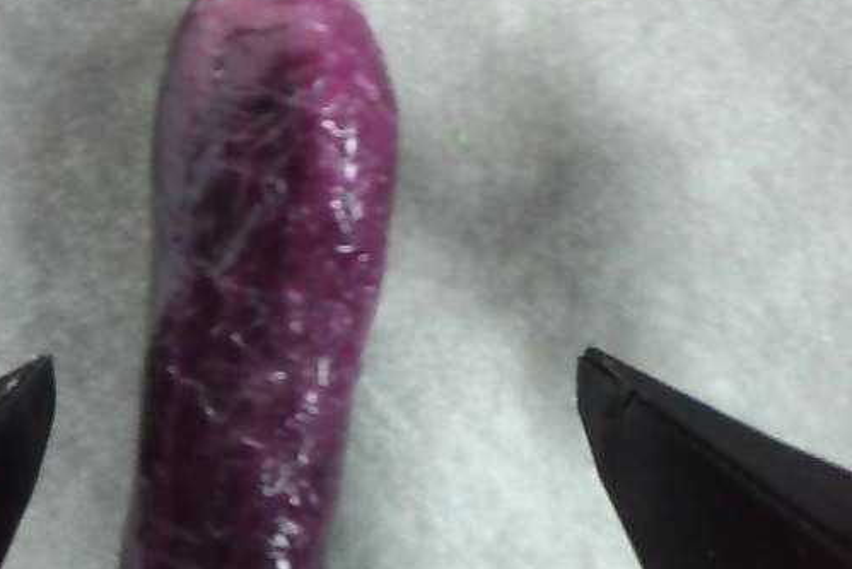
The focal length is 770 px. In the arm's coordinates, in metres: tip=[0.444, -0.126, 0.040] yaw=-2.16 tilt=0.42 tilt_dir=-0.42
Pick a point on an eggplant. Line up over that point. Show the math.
Eggplant: pixel (263, 325)
Spot straight below the gripper: (318, 378)
Error right in the picture ≈ -0.007 m
Error up in the picture ≈ 0.011 m
Picture right, in the arm's axes = (cos(yaw), sin(yaw)) = (cos(-2.16), sin(-2.16)) = (-0.556, -0.831)
Picture up, in the arm's axes = (-sin(yaw), cos(yaw)) = (0.831, -0.556)
Move = error right × picture right + error up × picture up = -0.007 × (-0.556, -0.831) + 0.011 × (0.831, -0.556) = (0.013, 0.000) m
Target = tip + move = (0.444, -0.126) + (0.013, 0.000) = (0.457, -0.126) m
Distance to move = √(0.013² + 0.000²) = 0.013 m
Already lined up (within 0.02 m)? 0.013 < 0.02, so yes
